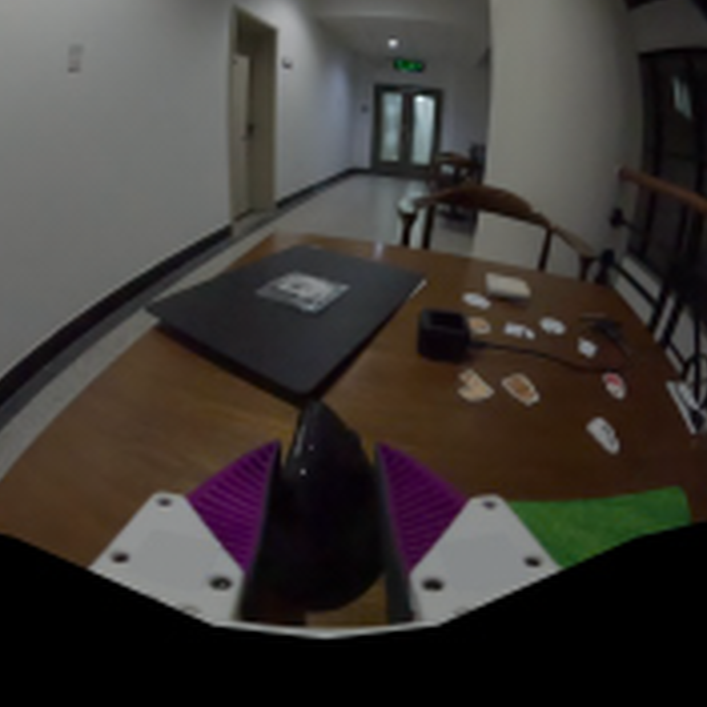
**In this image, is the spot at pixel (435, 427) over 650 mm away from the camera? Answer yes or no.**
no

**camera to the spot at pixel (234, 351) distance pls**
297 mm

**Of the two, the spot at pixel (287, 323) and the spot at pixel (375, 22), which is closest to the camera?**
the spot at pixel (287, 323)

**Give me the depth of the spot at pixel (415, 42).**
3665 mm

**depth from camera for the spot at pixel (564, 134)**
1010 mm

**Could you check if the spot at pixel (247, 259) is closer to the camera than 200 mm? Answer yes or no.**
no

